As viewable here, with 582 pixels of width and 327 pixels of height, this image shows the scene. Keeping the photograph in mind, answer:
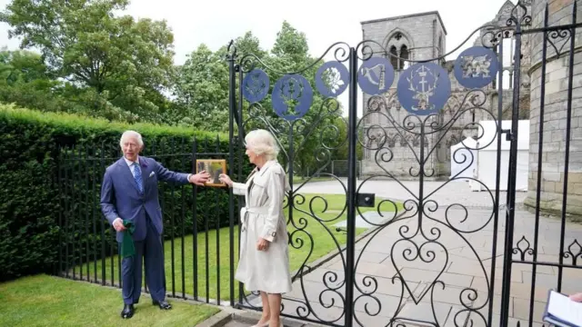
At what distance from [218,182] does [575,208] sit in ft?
30.5

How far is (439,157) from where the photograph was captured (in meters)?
27.3

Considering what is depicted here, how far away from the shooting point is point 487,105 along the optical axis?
84.0 feet

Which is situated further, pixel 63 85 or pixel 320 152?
pixel 63 85

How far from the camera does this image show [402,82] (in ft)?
9.69

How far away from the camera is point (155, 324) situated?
11.0 ft

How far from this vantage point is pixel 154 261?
147 inches

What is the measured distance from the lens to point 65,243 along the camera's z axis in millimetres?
4922

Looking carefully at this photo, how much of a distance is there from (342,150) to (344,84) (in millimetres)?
40861

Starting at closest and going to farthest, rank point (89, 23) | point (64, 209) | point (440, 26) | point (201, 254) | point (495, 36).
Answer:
point (495, 36) → point (64, 209) → point (201, 254) → point (89, 23) → point (440, 26)

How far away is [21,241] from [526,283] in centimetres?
644

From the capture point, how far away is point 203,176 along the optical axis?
3.60 metres

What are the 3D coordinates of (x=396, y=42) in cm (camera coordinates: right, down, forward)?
(851, -984, 2930)

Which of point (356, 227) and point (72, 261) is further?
point (356, 227)

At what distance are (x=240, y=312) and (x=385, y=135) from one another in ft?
7.35

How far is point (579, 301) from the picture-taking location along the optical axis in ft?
6.70

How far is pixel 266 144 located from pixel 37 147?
370 centimetres

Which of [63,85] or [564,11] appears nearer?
[564,11]

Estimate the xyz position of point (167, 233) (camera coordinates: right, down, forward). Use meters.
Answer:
(-2.45, 1.40, 7.19)

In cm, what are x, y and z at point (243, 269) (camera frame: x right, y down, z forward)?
(-41, 91, 310)

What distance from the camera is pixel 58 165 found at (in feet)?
16.3

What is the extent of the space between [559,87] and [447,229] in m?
4.83

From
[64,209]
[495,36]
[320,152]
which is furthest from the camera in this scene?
[64,209]
